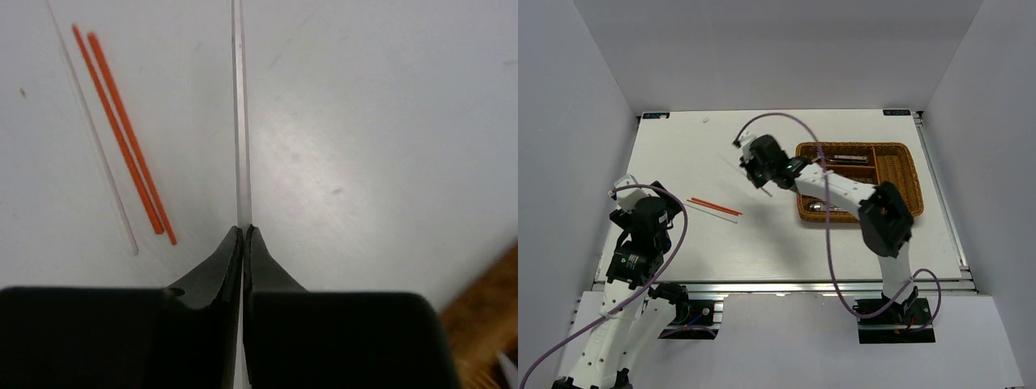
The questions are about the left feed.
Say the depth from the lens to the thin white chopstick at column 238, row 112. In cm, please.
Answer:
27.0 cm or so.
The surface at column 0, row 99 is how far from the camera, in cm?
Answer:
27.5 cm, roughly.
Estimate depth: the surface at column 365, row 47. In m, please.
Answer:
The depth is 0.270 m.
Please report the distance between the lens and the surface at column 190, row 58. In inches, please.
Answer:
Approximately 10.7 in.
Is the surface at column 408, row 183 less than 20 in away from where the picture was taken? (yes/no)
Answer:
Yes.
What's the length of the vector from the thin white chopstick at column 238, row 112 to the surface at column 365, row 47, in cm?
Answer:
Roughly 12.2 cm in a straight line.
